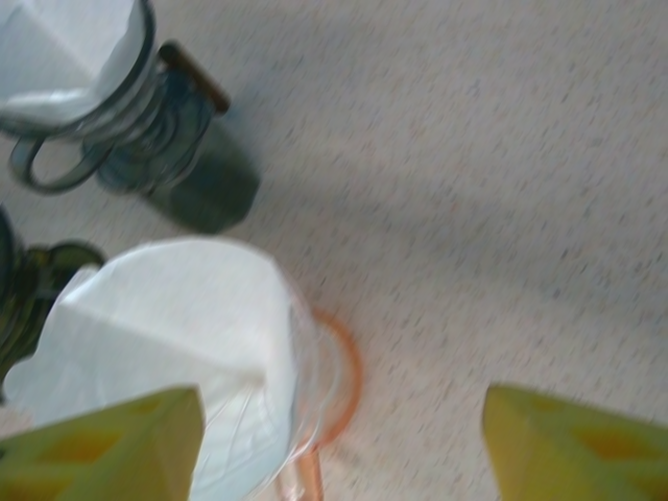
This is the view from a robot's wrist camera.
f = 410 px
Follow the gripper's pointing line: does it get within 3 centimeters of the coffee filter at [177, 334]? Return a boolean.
False
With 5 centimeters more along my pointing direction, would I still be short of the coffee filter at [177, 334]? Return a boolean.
True
